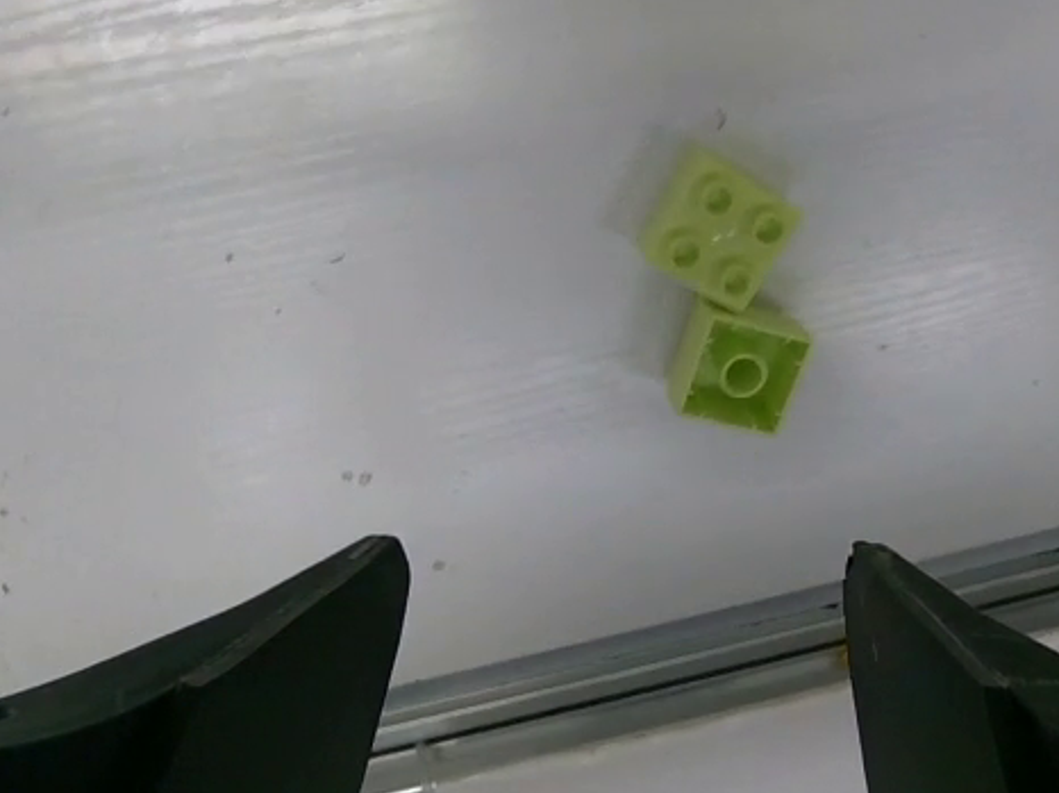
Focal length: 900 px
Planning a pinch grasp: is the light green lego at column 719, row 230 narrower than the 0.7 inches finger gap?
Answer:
No
